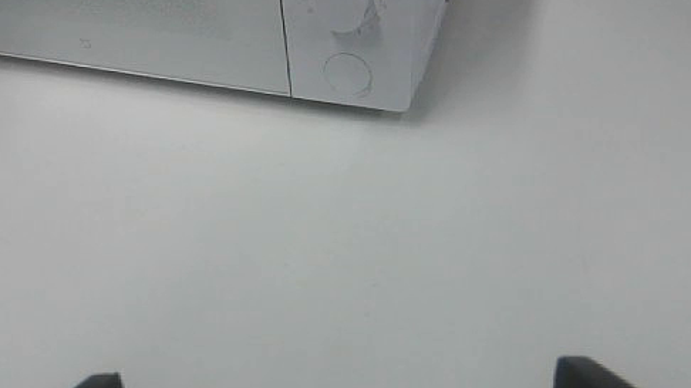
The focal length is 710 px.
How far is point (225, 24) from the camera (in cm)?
51.7
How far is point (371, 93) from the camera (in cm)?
52.5
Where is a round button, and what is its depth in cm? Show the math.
Pixel: (347, 73)
Edges: (324, 74), (371, 74)
Apparent span = 371 - 324 = 47 px
Real span ~ 3.5 cm
Distance from the camera = focal length * real span / apparent span = 710 * 3.5 / 47 = 52.9 cm
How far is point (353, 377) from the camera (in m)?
0.403
